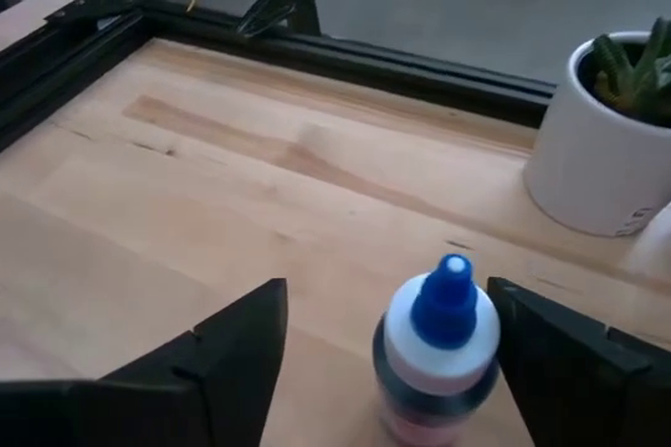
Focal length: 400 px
Operator: Suppose this picture is shown in a mirrored, selfie-style preview. Does the succulent at pixel x=657, y=87 appear on the right or left side of the blue-capped bottle at pixel x=436, y=334?
A) right
B) left
Robot: B) left
Operator: Which side, right or left, should the arm veer to deliberately nudge the succulent at pixel x=657, y=87?
A) right
B) left
Robot: A) right
